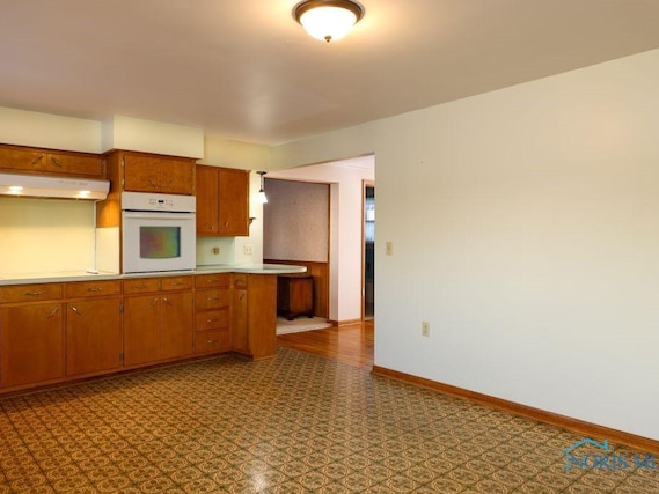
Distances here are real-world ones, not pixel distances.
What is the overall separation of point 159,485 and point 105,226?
9.50 ft

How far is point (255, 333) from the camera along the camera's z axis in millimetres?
4935

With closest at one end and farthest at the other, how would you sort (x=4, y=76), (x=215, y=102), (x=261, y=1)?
(x=261, y=1), (x=4, y=76), (x=215, y=102)

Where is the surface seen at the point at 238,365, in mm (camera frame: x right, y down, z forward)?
(-916, 1181, 4779)

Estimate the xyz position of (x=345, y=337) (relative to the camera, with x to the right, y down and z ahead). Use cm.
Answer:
(21, 116, 618)

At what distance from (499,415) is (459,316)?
0.80m

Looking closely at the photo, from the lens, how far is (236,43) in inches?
107

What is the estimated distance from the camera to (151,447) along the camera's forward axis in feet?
9.40

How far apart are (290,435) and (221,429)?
0.46 meters

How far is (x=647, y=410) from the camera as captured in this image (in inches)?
116

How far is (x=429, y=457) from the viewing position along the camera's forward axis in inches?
110

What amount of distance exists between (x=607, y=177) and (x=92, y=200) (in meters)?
4.42

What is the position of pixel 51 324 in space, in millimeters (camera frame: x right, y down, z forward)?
(-2291, 640, 3901)

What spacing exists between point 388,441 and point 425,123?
259 cm

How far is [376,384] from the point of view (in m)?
4.20

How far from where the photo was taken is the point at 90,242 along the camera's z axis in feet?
15.5

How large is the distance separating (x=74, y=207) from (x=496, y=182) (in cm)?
385

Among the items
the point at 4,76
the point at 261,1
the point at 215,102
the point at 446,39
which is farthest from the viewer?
the point at 215,102

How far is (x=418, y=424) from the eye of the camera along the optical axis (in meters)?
3.30

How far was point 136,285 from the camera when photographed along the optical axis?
4.40 metres

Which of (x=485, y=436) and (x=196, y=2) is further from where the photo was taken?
(x=485, y=436)

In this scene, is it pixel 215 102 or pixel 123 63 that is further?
pixel 215 102

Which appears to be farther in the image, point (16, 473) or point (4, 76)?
point (4, 76)
